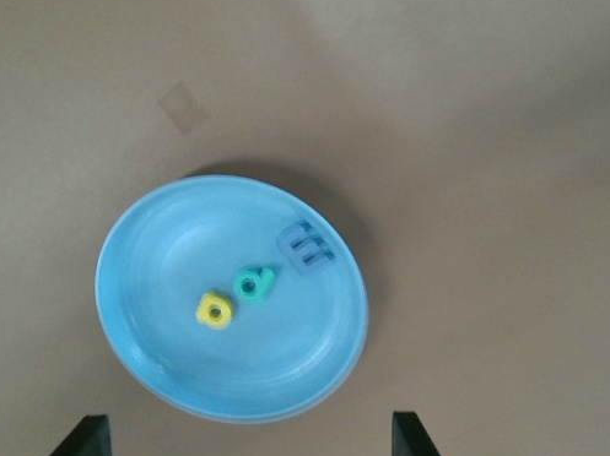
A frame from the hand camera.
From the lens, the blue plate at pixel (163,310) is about 36.1 cm away.
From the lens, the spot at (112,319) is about 35.1 cm away.
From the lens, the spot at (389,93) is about 30.5 cm away.
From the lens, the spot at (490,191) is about 32.1 cm away.
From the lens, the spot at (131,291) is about 35.1 cm away.
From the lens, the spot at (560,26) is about 28.6 cm away.
